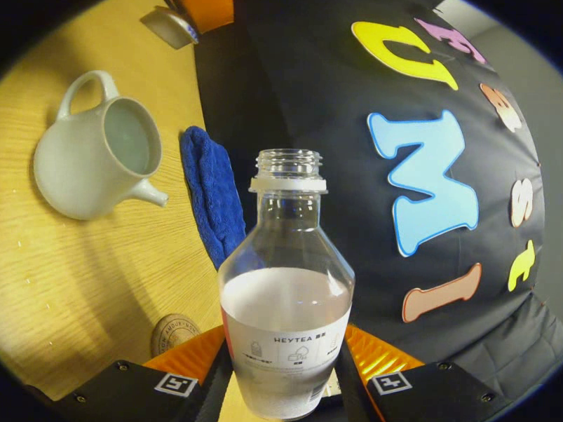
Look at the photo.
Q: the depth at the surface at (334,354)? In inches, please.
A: I'd say 3.4 in.
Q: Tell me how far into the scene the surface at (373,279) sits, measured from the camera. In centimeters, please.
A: That's 46.3 cm.
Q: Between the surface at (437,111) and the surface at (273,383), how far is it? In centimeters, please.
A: 64.2 cm
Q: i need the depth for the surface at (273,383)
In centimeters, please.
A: Roughly 7.8 cm.
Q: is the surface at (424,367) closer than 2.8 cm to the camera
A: No.
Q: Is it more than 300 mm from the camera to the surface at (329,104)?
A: Yes.
